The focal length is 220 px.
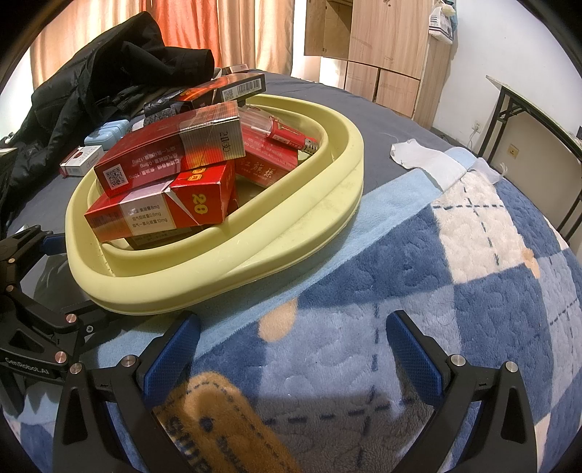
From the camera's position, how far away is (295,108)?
0.193 m

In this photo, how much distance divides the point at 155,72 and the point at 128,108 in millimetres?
105

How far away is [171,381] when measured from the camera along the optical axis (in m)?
0.072

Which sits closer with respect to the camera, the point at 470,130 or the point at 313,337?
the point at 313,337

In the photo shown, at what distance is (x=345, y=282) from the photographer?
11.7 centimetres

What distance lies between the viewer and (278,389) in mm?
86

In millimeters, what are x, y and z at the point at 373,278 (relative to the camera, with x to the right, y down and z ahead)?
(44, 19, 117)

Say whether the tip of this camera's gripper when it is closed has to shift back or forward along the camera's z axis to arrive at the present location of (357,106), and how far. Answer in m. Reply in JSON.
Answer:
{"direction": "forward", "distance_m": 0.149}

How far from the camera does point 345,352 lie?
0.097m

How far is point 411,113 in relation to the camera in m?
1.298

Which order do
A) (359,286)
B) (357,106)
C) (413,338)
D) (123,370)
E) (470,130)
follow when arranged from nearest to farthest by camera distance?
(123,370)
(413,338)
(359,286)
(357,106)
(470,130)

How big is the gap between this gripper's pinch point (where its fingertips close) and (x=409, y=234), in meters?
0.087

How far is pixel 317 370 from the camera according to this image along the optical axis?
91 mm

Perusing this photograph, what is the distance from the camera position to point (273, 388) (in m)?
0.086

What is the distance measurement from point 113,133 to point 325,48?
8.336ft

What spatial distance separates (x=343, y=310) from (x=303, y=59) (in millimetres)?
2677

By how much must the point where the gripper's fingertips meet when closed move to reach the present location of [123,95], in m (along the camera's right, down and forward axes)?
(-0.372, -0.363, 0.192)

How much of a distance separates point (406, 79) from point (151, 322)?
1877mm

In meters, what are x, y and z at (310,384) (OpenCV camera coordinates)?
(0.009, 0.063, 0.088)

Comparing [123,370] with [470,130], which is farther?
[470,130]

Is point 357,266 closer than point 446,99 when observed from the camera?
Yes

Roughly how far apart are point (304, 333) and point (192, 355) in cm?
5.5

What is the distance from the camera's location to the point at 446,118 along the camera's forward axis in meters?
1.344

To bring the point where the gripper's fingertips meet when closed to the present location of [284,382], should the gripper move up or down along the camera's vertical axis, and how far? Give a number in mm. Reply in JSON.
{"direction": "down", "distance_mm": 26}

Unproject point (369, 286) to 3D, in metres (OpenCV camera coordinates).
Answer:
(0.041, 0.023, 0.115)

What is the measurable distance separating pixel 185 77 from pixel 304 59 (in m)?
2.284

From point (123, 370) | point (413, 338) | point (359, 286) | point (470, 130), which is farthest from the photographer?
point (470, 130)
